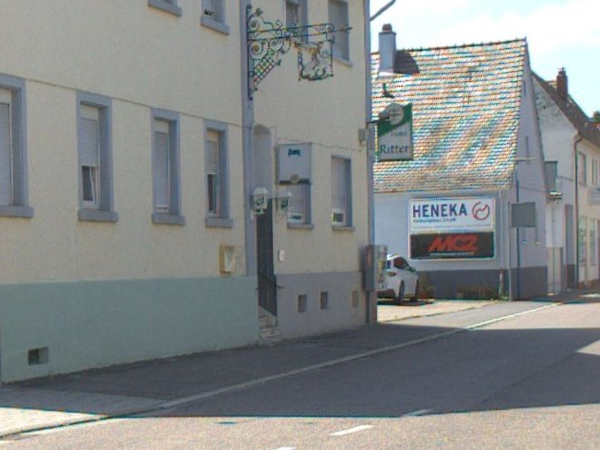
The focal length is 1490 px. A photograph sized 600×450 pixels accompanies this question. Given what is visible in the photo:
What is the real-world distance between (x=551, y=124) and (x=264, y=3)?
44.3 m

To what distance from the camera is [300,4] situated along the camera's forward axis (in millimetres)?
32236

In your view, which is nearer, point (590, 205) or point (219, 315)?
point (219, 315)

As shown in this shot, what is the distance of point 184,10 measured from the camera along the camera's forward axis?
2559cm

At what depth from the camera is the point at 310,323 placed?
31.6 m

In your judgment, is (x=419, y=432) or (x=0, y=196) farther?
(x=0, y=196)

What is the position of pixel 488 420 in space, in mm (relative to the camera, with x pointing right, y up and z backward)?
(1805, -1811, -14779)

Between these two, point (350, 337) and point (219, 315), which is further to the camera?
point (350, 337)

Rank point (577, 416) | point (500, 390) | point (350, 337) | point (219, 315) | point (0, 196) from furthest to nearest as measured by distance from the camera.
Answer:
1. point (350, 337)
2. point (219, 315)
3. point (0, 196)
4. point (500, 390)
5. point (577, 416)

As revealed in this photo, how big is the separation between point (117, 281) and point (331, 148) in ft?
39.2

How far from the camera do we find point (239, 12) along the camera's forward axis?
2813 cm

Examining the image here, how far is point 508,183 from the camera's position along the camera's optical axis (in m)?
54.7

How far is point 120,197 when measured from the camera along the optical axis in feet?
74.9

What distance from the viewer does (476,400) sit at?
16.9 metres

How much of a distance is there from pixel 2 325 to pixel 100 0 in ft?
18.8

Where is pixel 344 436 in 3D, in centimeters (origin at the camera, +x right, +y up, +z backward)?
(38, -176, -1315)

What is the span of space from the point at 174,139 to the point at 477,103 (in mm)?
33792

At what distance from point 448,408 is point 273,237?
14.1 metres

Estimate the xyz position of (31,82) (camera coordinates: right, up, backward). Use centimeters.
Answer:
(-367, 188, -2029)

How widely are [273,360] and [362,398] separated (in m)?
6.82

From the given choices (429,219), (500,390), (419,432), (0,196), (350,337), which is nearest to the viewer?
(419,432)

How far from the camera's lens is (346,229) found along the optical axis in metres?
34.6

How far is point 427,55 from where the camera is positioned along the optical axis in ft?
197
